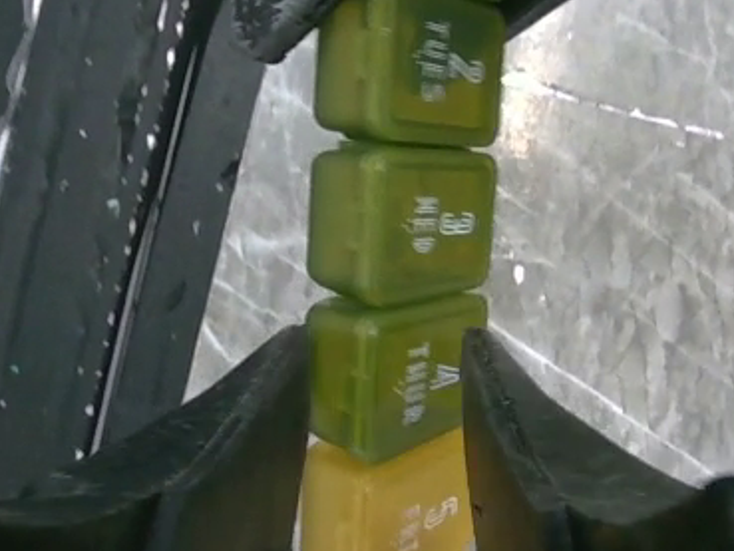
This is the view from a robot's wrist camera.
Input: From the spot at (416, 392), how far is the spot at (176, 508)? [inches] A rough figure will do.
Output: Close to 3 in.
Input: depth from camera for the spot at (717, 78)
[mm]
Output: I'd say 352 mm.
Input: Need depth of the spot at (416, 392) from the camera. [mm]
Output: Its depth is about 152 mm.
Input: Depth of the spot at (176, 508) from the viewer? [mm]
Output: Maybe 72 mm.
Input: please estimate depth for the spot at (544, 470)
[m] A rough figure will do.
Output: It's roughly 0.08 m from the lens.
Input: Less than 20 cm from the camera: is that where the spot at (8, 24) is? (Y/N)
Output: N
